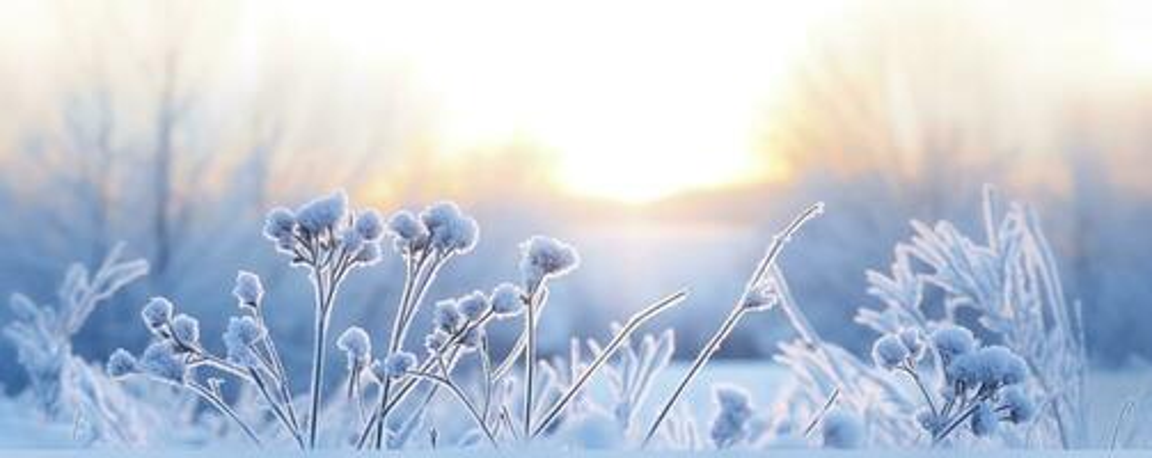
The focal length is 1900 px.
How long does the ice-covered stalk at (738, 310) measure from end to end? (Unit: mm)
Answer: 98 millimetres
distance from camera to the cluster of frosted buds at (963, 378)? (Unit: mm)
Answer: 621 millimetres
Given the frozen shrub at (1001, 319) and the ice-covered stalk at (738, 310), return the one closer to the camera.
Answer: the ice-covered stalk
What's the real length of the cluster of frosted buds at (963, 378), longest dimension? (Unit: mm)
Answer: 57 millimetres
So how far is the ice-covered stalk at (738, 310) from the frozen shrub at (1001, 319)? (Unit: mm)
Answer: 194 millimetres
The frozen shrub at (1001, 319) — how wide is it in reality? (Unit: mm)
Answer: 117 millimetres
